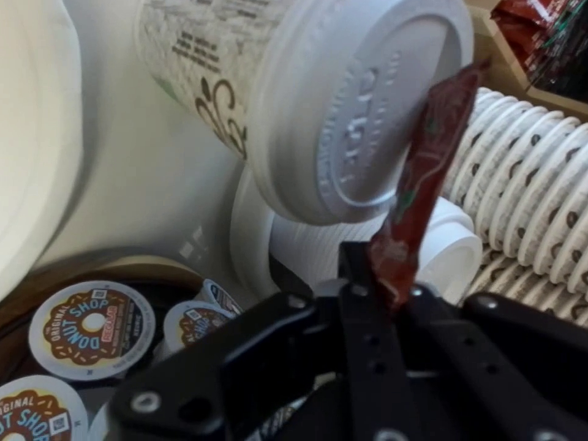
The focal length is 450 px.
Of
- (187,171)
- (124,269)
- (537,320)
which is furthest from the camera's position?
(187,171)

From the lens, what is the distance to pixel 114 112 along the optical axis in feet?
0.672

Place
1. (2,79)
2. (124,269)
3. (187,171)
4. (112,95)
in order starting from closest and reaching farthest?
(2,79), (112,95), (124,269), (187,171)

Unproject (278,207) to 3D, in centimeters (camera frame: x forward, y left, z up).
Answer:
(15.0, 0.5, 0.4)

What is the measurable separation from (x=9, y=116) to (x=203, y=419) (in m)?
0.146

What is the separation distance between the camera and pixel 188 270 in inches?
10.29

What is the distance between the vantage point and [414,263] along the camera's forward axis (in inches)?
4.84

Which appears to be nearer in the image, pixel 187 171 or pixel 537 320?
pixel 537 320

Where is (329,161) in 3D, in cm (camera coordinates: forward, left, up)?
(13.4, -1.0, 1.8)

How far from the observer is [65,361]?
6.82 inches

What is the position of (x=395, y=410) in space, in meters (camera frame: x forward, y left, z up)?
(0.075, -0.017, -0.031)

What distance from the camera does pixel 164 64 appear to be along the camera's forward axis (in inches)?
7.12

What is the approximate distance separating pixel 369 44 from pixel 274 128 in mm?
34

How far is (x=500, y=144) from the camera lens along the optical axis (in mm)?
256

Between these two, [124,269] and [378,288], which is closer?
[378,288]

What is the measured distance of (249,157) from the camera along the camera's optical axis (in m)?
0.141

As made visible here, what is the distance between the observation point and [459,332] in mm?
101

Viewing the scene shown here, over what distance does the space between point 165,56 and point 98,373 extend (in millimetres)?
129

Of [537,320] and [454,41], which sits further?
[454,41]

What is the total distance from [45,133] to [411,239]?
0.144m

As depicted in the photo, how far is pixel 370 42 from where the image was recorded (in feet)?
0.397

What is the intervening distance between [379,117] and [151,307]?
0.435ft
